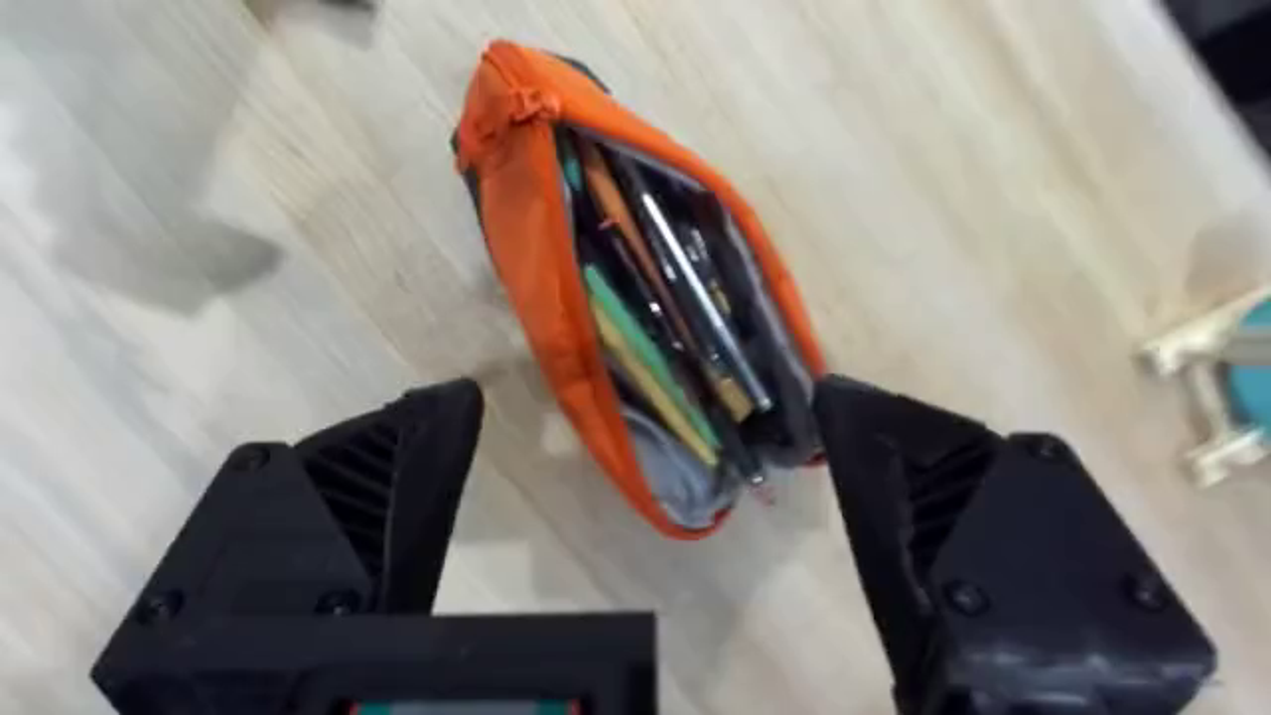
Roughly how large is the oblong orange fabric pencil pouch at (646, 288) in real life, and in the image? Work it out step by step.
Physical span ≈ 21.7 cm
Endpoints: (513, 44), (753, 483)
Span in the image = √((753 − 513)² + (483 − 44)²) = 500 px
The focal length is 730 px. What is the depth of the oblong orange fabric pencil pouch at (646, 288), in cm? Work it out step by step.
Depth = focal length × physical span ÷ span in the image = 730 × 21.7 ÷ 500 = 31.7 cm
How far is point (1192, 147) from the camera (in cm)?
41.8
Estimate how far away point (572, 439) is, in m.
0.36
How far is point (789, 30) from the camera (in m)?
0.38
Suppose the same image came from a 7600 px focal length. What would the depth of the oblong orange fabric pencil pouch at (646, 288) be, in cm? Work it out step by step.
Depth = focal length × physical span ÷ span in the image = 7600 × 21.7 ÷ 500 = 329.8 cm
